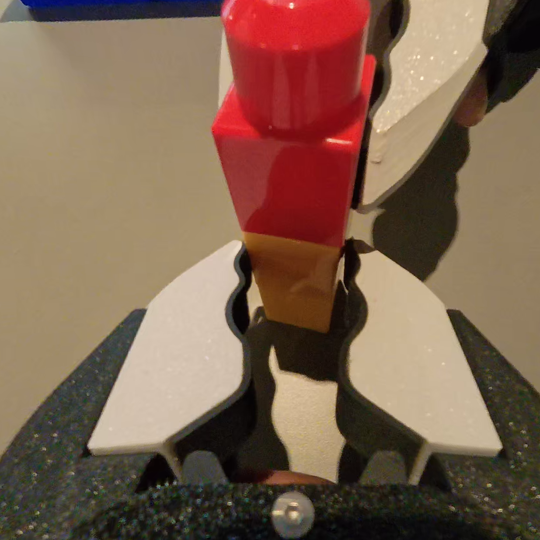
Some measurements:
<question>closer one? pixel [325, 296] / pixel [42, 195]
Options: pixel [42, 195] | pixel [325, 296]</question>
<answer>pixel [325, 296]</answer>
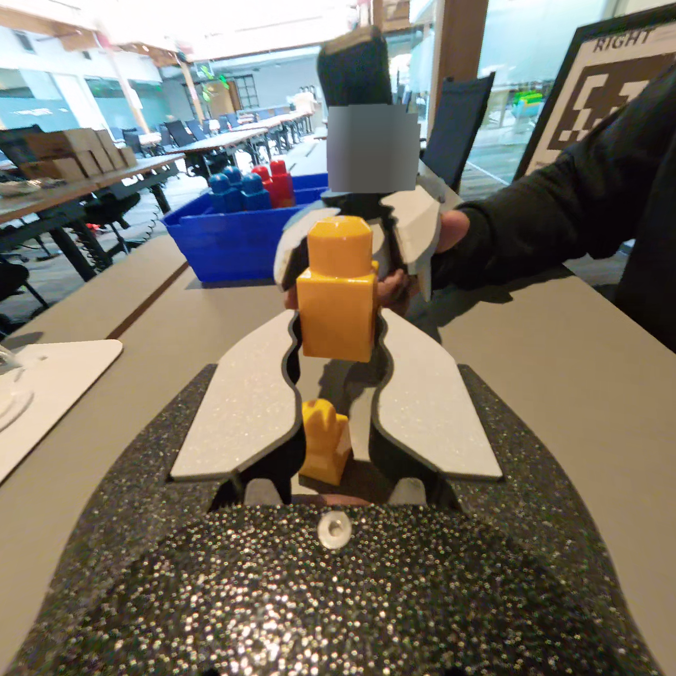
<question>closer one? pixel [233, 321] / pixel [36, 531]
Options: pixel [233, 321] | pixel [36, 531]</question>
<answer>pixel [36, 531]</answer>
